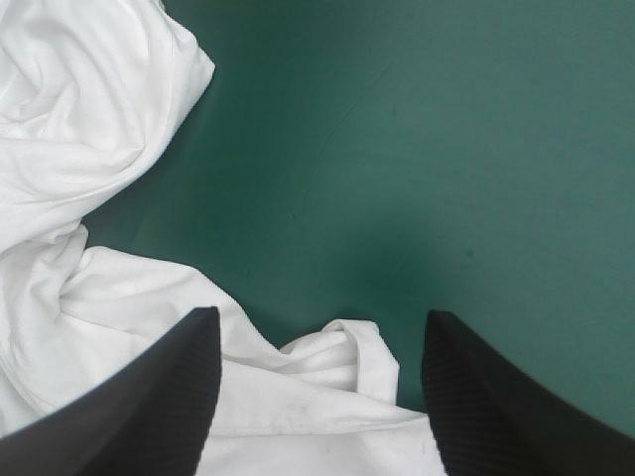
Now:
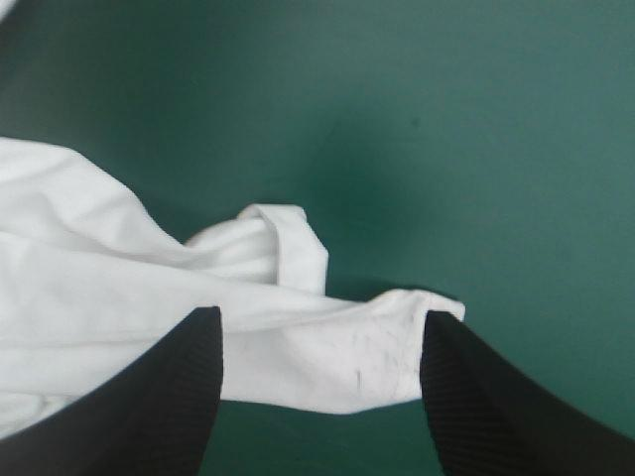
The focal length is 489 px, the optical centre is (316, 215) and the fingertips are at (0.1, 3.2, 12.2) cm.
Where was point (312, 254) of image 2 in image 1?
[384, 366]
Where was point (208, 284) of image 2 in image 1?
[300, 388]
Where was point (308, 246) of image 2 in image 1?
[381, 358]
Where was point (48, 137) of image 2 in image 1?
[174, 257]
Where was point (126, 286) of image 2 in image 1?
[232, 385]
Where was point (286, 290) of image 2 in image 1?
[363, 397]
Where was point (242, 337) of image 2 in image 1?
[326, 439]
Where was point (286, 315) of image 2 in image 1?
[364, 421]
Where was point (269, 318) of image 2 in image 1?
[350, 423]
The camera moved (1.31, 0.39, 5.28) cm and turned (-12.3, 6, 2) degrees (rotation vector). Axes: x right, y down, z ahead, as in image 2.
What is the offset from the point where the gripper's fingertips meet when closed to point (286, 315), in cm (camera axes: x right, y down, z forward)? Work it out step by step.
Same point in image 1: (364, 421)
Lens distortion: small
Without the rotation = (364, 421) rotated by (12.3, -6, -2) degrees = (316, 304)
Disparity in x = 316 − 286 = 30 px
Pixels from centre = 316 − 316 = 0 px
Depth = (focal length × move right − pixels from centre × move ahead) / disparity = (489 × 1.31 − 0 × 5.28) / 30 = (640.59 − 0) / 30 = 640.59 / 30 = 21.4 cm
Right of the camera = (x − centre x) × depth / focal length = (286 − 316) × 21.4 / 489 = -1.3 cm
Down from the camera = (y − centre y) × depth / focal length = (315 − 215) × 21.4 / 489 = 4.4 cm
Offset = (right, down, depth) − fingertips = (-1.3, 4.4, 21.4) − (0.1, 3.2, 12.2) = (-1.4, 1.2, 9.2) cm
Between the fingers? no
